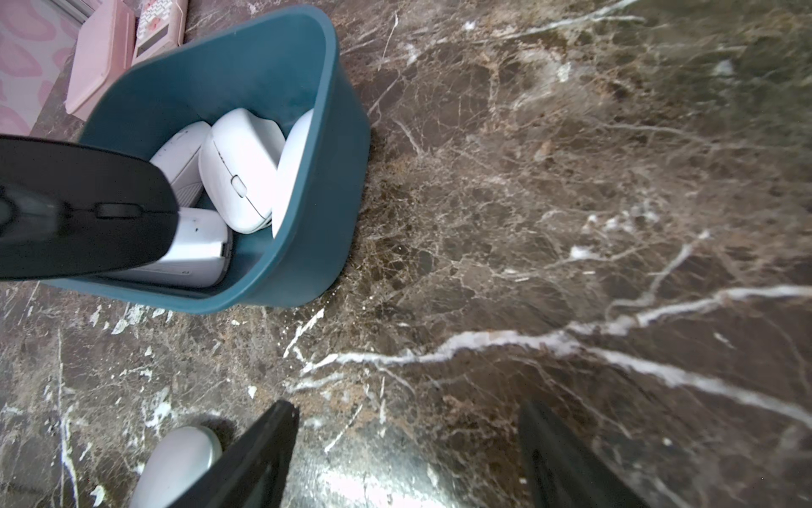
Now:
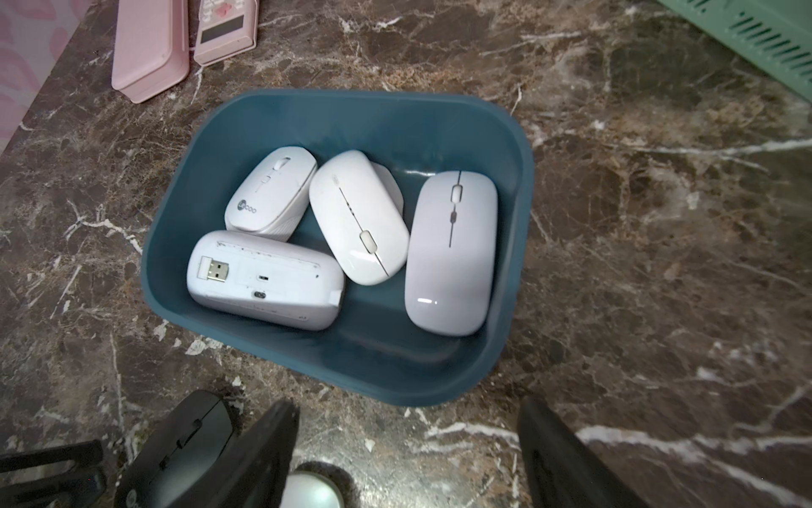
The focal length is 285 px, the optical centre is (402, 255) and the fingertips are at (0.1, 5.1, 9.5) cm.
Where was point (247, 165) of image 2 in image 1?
[153, 146]
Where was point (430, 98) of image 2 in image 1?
[261, 20]
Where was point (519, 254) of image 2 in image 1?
[325, 146]
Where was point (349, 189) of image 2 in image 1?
[222, 140]
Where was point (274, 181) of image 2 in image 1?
[169, 153]
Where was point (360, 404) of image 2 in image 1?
[246, 352]
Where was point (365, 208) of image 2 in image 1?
[234, 155]
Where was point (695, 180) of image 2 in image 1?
[566, 51]
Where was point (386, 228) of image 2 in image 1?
[255, 169]
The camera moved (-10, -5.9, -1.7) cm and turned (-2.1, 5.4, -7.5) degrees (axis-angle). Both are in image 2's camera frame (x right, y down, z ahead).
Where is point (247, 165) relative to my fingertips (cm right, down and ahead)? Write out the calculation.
Same point in image 1: (153, 146)
Lens distortion: small
With the camera's turn undone = (153, 146) rotated by (2.1, -5.4, 7.5) degrees = (116, 86)
Shift in x = 116 − 247 = -131 px
Pixels from centre = 116 − 402 = -286 px
Depth = (focal length × move right − pixels from centre × move ahead) ÷ shift = (285 × (-10) − (-286) × (-1.7)) ÷ (-131) = (-2850 − 486.2) ÷ (-131) = -3336.2 ÷ (-131) = 25.5 cm
Right of the camera ≈ -14.0 cm
Down from the camera ≈ -7.5 cm
From the fingertips = (right, down, depth) − fingertips = (-14.0, -7.5, 25.5) − (0.1, 5.1, 9.5) = (-14.1, -12.6, 16.0) cm
Between the fingers? no
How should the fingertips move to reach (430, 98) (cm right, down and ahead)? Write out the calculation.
Same point in image 1: (261, 20)
Lens distortion: small
With the camera's turn undone = (261, 20) rotated by (2.1, -5.4, 7.5) degrees = (256, -30)
Shift in x = 256 − 430 = -174 px
Pixels from centre = 256 − 402 = -146 px
Depth = (focal length × move right − pixels from centre × move ahead) ÷ shift = (285 × (-10) − (-146) × (-1.7)) ÷ (-174) = (-2850 − 248.2) ÷ (-174) = -3098.2 ÷ (-174) = 17.8 cm
Right of the camera ≈ 1.7 cm
Down from the camera ≈ -9.1 cm
From the fingertips = (right, down, depth) − fingertips = (1.7, -9.1, 17.8) − (0.1, 5.1, 9.5) = (1.6, -14.2, 8.3) cm
Between the fingers? no
